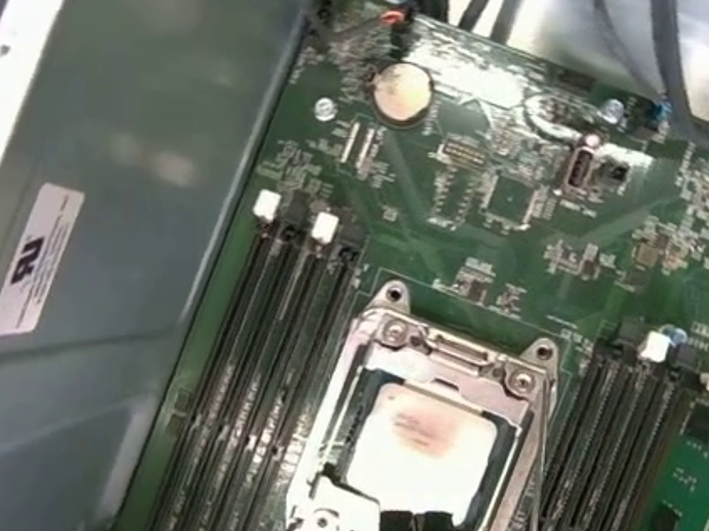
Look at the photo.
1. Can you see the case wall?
yep
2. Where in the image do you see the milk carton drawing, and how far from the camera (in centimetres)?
This photo doesn't show any milk carton drawing.
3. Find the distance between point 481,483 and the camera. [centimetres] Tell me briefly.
Roughly 22.1 cm from the viewpoint.
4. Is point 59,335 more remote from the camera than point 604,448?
nope
